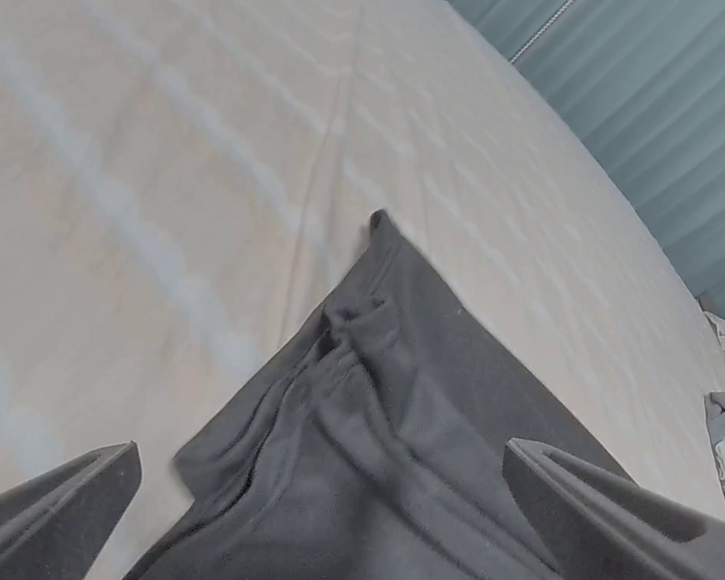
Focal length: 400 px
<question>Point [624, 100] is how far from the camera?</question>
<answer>about 1.276 metres</answer>
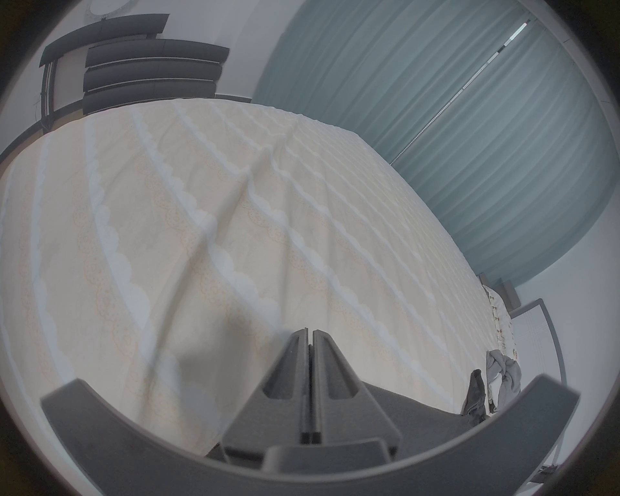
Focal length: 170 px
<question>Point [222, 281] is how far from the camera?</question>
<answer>about 0.115 metres</answer>
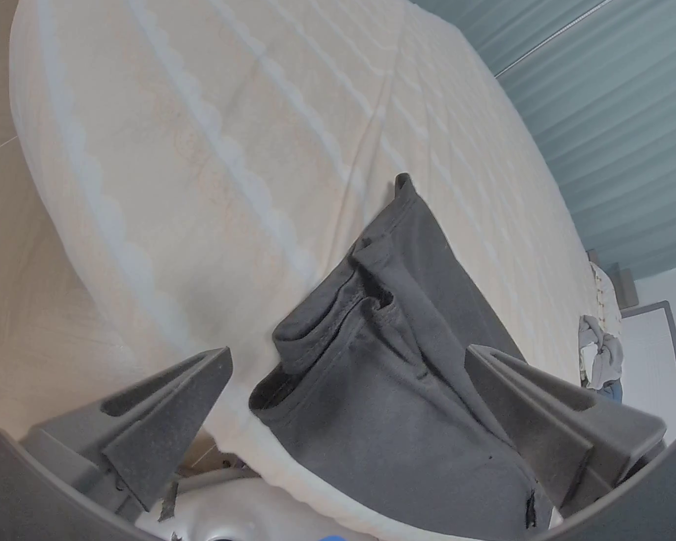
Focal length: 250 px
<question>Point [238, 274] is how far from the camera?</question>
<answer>about 0.131 metres</answer>
